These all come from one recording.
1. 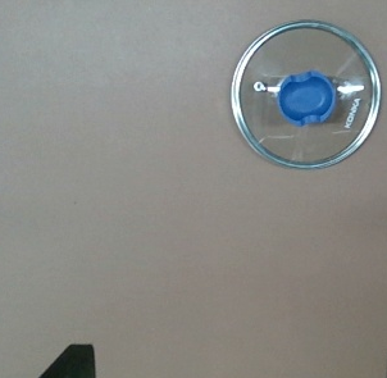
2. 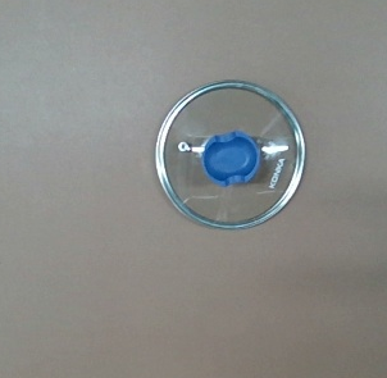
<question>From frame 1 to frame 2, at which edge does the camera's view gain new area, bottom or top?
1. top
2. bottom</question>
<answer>1</answer>
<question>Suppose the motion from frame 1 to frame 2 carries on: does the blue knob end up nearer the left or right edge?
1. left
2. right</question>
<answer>1</answer>
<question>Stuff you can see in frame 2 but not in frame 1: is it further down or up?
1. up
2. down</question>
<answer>1</answer>
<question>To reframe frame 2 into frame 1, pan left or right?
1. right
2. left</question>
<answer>2</answer>
